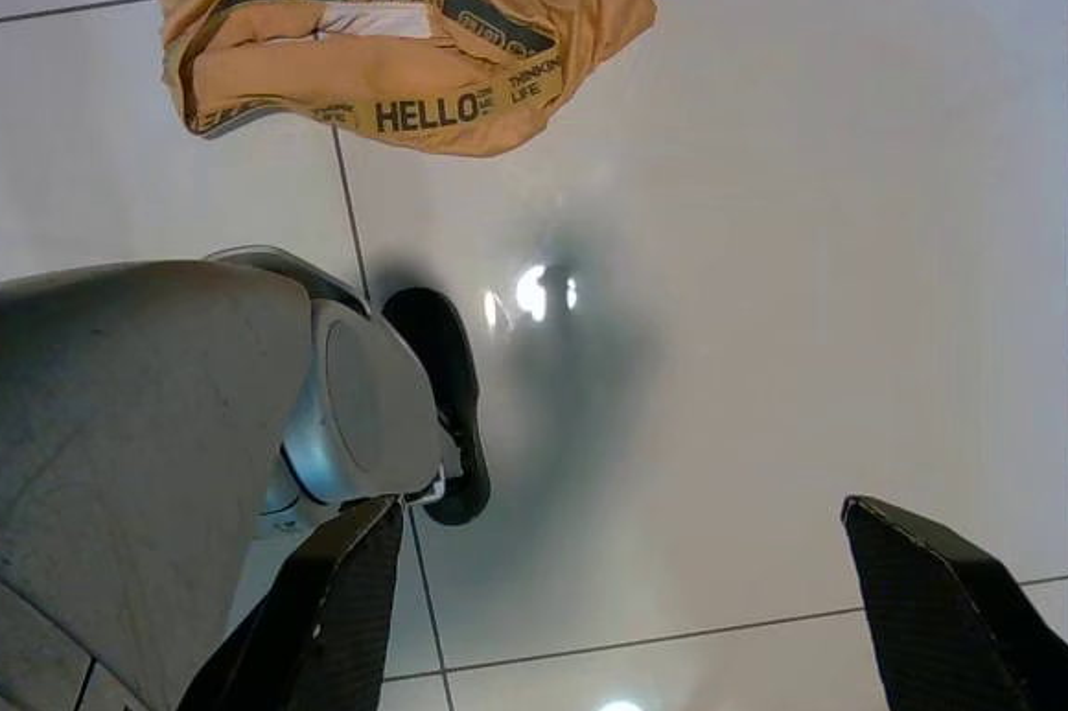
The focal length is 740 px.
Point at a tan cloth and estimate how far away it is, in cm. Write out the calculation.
Location: (407, 65)
Endpoints: (164, 74), (590, 74)
Size in the image = 590 − 164 = 426 px
Actual size ≈ 31.4 cm
Distance from the camera = focal length × actual size ÷ size in the image = 740 × 31.4 ÷ 426 = 54.5 cm
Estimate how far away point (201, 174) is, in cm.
57.1
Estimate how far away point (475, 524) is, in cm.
64.8
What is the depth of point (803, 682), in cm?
69.7
